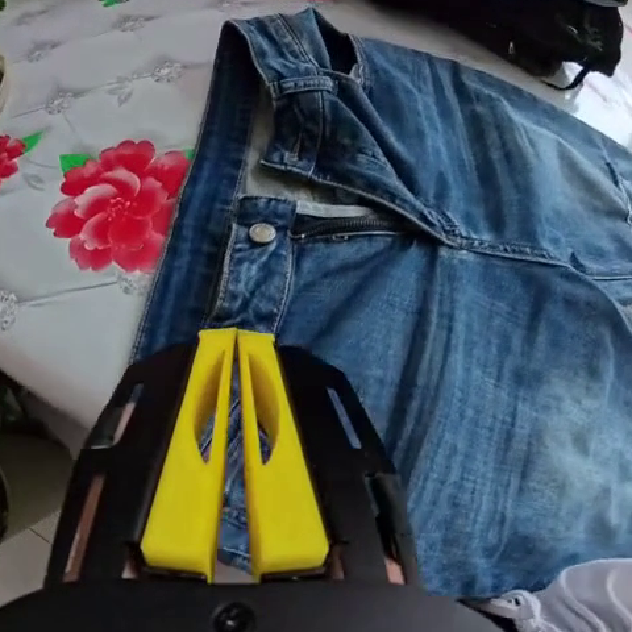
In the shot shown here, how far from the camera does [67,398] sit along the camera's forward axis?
243 millimetres

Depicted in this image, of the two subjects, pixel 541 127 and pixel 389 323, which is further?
pixel 541 127

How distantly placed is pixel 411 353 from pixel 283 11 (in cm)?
44.5

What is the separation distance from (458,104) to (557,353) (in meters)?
0.271

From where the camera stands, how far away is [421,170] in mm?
313

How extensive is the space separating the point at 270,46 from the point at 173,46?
144 millimetres

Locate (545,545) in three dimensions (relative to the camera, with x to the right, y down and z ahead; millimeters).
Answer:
(200, 182, 242)

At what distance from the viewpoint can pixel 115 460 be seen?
0.068m

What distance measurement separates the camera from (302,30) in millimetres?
295

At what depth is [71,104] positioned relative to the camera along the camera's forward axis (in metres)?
0.306

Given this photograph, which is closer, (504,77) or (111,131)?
(111,131)

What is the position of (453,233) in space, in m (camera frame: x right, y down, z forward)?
(0.117, -0.069, 0.302)

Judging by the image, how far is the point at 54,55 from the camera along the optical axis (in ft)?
1.059

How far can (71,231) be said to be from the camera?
10.48 inches

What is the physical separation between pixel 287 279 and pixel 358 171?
0.111 m

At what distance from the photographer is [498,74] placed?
1.417 feet

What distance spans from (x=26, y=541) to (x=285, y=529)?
1.386m

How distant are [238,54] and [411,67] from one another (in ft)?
0.609

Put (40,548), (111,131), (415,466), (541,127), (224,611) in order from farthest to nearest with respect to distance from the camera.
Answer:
(40,548)
(541,127)
(111,131)
(415,466)
(224,611)

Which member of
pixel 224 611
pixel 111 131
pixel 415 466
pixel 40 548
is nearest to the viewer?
pixel 224 611

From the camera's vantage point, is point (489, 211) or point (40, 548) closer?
point (489, 211)

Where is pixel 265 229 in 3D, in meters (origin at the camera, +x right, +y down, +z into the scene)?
(-0.037, -0.066, 0.276)

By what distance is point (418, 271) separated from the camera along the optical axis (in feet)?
0.951
